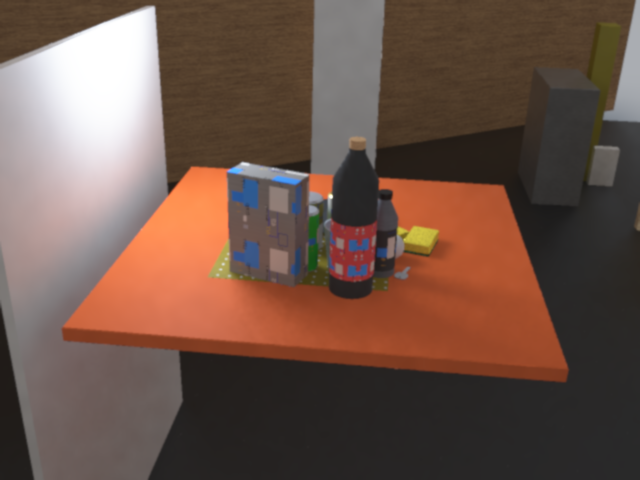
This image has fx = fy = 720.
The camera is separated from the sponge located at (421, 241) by 159 cm.
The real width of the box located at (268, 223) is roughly 16 cm.
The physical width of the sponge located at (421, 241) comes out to 7 cm.
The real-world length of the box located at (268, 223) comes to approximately 23 cm.
